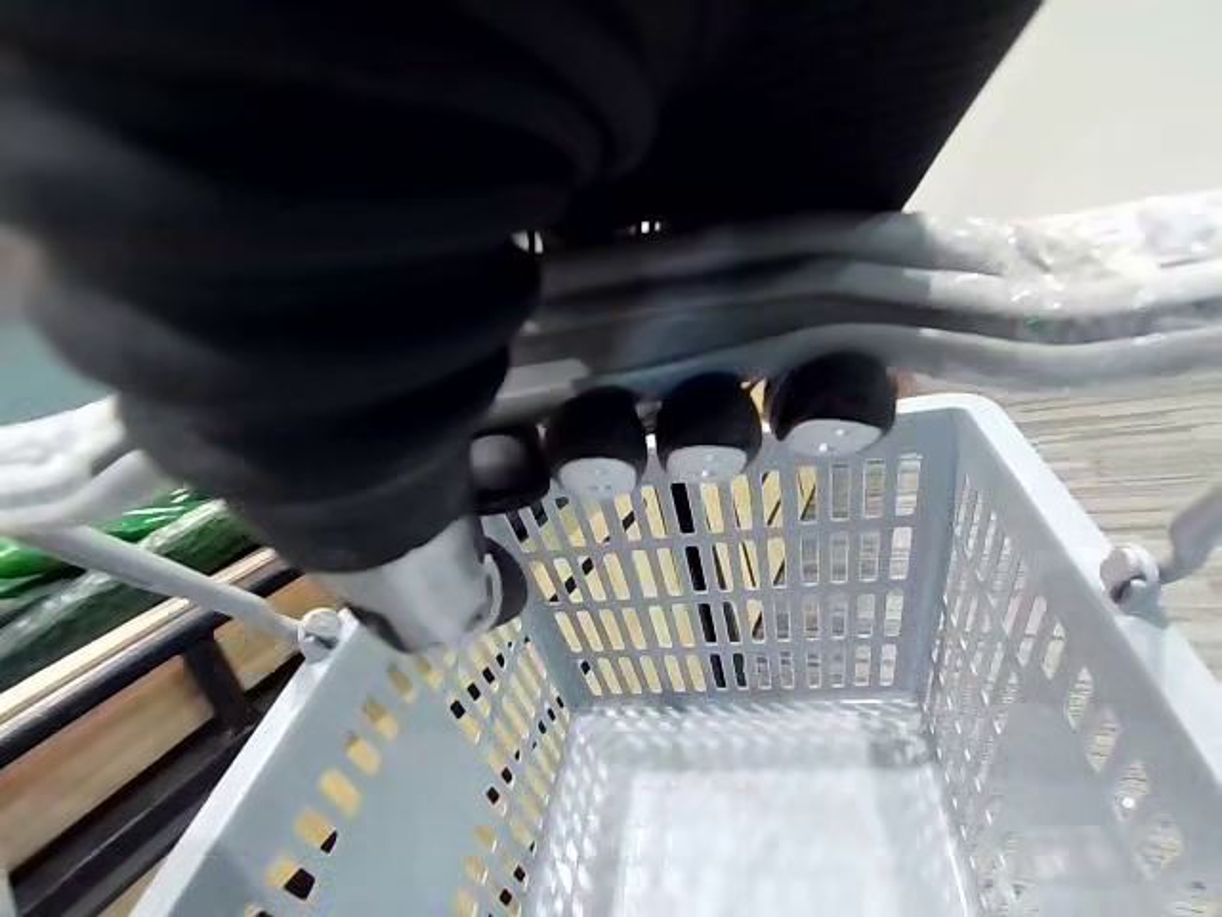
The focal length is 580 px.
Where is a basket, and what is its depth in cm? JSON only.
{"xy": [854, 686], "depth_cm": 35.0}
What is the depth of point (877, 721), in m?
0.34
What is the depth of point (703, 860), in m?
0.32
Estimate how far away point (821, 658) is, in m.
0.34
